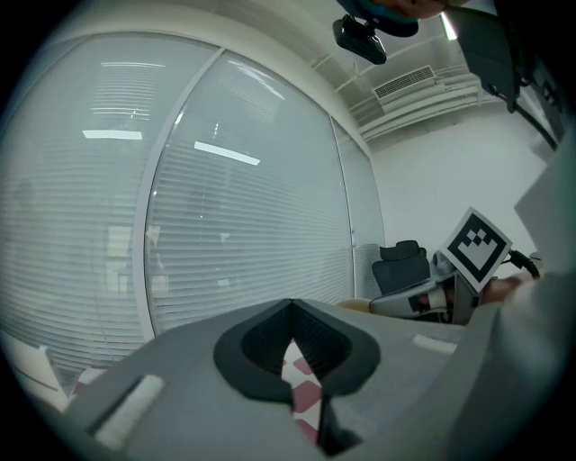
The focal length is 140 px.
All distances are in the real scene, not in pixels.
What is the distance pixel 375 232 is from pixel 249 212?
54.34 inches

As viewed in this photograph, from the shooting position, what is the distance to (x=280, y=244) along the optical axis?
522mm

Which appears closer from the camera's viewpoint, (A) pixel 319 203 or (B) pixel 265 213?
(B) pixel 265 213

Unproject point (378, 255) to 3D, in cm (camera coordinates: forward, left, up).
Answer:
(131.5, -97.8, -26.3)

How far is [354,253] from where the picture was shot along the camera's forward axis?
0.90 metres

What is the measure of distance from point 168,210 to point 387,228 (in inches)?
83.83

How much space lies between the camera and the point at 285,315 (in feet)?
0.29

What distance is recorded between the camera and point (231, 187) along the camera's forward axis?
16.74 inches

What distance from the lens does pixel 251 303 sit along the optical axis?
41.4 cm

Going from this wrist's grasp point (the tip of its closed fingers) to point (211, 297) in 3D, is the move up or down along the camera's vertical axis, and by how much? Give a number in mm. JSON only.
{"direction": "down", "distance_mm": 140}

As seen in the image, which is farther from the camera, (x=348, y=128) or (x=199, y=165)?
(x=348, y=128)

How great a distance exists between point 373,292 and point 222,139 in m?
1.61

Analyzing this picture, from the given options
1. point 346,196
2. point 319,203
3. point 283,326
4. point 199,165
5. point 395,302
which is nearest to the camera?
point 283,326

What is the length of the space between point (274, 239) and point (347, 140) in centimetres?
145.0

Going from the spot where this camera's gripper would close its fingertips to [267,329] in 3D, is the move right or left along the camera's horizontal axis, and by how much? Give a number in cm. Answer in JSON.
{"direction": "left", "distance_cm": 2.0}

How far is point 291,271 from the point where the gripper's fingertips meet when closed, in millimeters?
442

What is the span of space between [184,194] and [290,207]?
1.302 ft

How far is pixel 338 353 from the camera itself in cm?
5.3

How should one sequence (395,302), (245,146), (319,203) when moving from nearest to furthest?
(395,302), (245,146), (319,203)

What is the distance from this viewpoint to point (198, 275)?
330mm

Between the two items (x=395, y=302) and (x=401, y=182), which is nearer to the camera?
(x=395, y=302)

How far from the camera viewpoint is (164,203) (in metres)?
0.29

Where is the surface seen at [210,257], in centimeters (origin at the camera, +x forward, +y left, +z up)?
(35.9, 22.8, -7.5)

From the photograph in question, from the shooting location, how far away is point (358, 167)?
4.210ft

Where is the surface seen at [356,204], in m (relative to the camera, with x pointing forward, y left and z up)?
(1.053, -0.568, 0.221)

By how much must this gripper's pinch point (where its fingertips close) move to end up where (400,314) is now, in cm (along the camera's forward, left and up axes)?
(1.7, -13.3, -5.3)

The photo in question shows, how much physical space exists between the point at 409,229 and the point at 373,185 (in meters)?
0.76
